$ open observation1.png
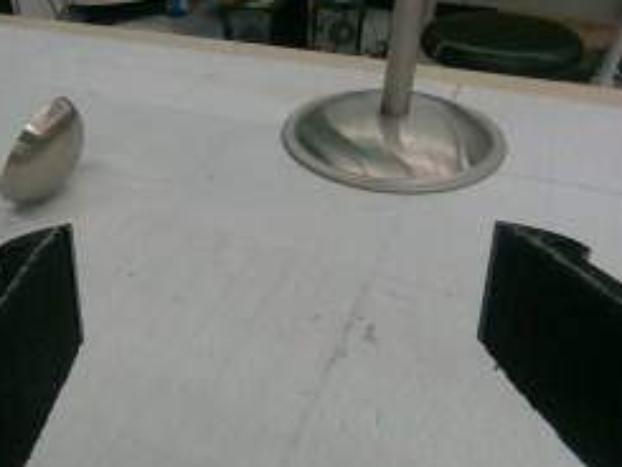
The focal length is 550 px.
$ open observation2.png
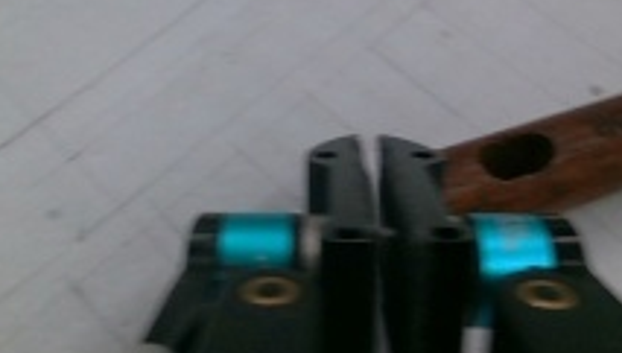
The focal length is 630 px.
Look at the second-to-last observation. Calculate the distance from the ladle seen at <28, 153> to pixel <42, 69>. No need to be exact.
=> Somewhere around 10 inches.
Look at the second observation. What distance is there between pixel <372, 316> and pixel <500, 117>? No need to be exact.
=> My estimate is 3 inches.
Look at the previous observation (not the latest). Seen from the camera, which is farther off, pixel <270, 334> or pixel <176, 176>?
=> Probably pixel <176, 176>.
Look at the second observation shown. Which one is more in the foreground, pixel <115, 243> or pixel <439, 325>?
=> The nearer one is pixel <439, 325>.
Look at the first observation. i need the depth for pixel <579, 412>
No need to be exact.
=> That's 3 inches.
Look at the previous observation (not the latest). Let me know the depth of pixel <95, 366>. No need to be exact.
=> Around 9 inches.
